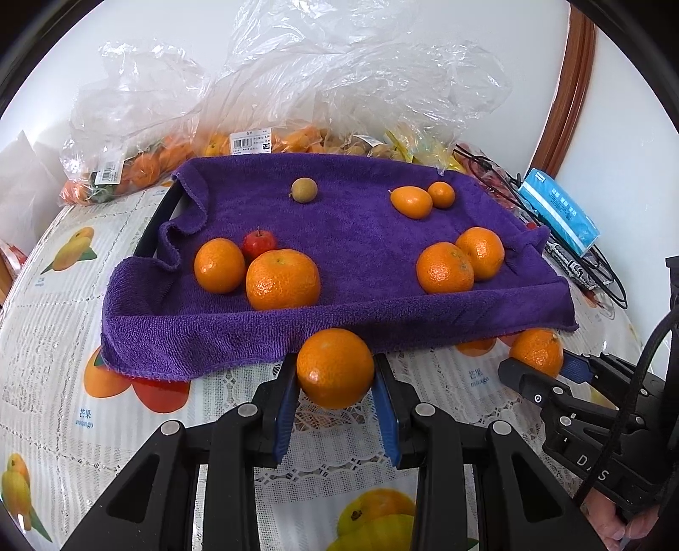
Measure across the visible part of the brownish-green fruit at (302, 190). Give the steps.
Actual size ≈ 2.5 cm
Endpoints: (290, 190), (318, 190)
Size in pixels = 318 - 290 = 28 px
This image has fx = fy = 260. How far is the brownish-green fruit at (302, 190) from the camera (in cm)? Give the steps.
Depth = focal length · actual size / size in pixels = 260 · 2.5 / 28 = 23.2 cm
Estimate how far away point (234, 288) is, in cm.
14.5
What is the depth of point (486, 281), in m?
0.192
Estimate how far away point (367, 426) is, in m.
0.117
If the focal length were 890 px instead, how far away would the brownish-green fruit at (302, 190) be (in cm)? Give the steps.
Depth = focal length · actual size / size in pixels = 890 · 2.5 / 28 = 79.5 cm
